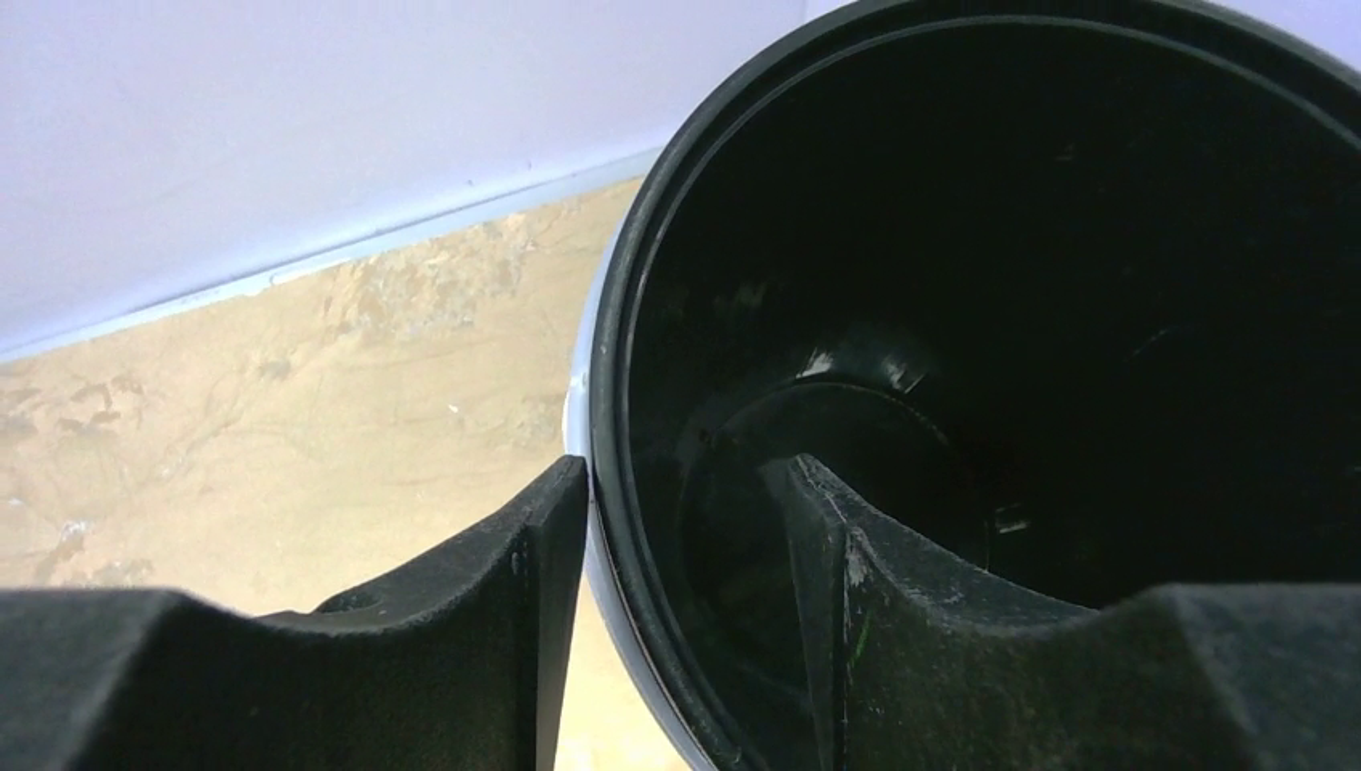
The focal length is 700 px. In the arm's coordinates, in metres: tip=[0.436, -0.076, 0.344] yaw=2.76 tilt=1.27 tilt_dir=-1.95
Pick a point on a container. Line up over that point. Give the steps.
Container: at (1027, 289)
Going straight down, the gripper lands at: (686, 540)
Offset right in the picture ≈ 0.119 m
Offset up in the picture ≈ 0.081 m
Picture right, in the arm's axes = (cos(yaw), sin(yaw)) = (cos(2.76), sin(2.76)) = (-0.928, 0.372)
Picture up, in the arm's axes = (-sin(yaw), cos(yaw)) = (-0.372, -0.928)
Move = offset right * picture right + offset up * picture up = 0.119 * (-0.928, 0.372) + 0.081 * (-0.372, -0.928) = (-0.141, -0.031) m
New position = tip + move = (0.436, -0.076) + (-0.141, -0.031) = (0.295, -0.107) m
Distance to move = sqrt((-0.141)^2 + (-0.031)^2) = 0.144 m
Lined up before moving (within 0.02 m)? 0.144 >= 0.02, so no
